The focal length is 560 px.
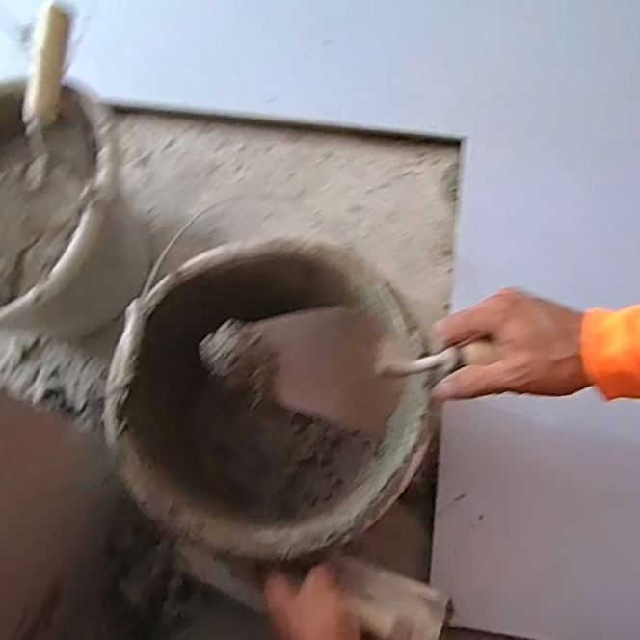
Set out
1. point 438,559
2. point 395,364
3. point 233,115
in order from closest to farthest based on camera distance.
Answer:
point 395,364, point 438,559, point 233,115

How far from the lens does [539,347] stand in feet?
1.289

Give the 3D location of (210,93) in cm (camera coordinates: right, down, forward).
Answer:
(-17.2, -35.8, 88.1)

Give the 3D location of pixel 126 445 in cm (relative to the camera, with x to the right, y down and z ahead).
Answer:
(-16.5, 10.7, 47.7)

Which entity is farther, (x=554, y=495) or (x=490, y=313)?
(x=554, y=495)

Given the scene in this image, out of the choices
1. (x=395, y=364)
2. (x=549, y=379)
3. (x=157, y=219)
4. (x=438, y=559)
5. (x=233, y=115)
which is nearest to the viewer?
(x=549, y=379)

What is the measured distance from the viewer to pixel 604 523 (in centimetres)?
59.9

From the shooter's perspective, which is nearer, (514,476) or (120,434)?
(120,434)

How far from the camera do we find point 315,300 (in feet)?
1.825

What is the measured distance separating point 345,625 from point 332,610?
0.042 feet

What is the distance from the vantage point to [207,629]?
59.8 centimetres

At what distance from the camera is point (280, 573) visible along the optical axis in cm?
44.1

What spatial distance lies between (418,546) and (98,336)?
478 mm

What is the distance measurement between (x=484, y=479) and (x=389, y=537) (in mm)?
123

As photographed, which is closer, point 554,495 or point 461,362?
point 461,362

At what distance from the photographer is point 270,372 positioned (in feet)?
1.296

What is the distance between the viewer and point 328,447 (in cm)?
60.9

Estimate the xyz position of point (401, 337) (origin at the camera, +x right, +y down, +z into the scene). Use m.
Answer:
(0.074, 0.016, 0.507)

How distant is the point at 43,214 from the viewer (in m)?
0.641

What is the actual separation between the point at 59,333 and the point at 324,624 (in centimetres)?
52.9

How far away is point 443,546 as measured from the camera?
58.5 cm

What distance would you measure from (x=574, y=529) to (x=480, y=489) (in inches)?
4.24

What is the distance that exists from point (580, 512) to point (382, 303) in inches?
13.03
